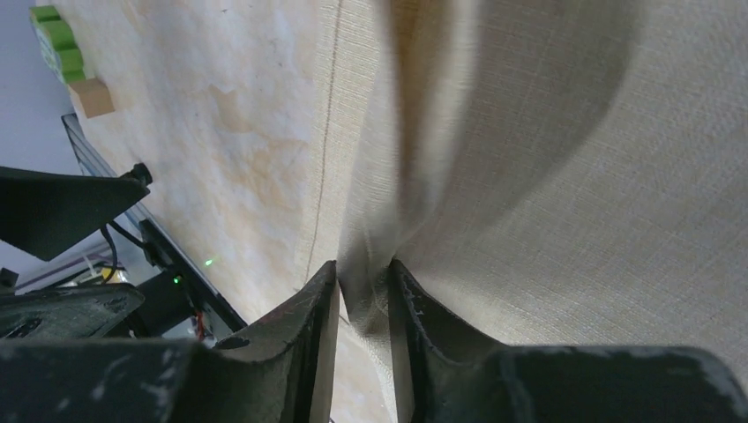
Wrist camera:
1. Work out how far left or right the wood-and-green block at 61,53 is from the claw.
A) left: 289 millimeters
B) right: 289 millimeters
A
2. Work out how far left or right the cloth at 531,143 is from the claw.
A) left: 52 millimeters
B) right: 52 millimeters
B
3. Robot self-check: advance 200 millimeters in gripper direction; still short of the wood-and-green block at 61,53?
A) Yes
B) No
A
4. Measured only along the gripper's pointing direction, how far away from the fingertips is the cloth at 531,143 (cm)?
1.0 centimeters
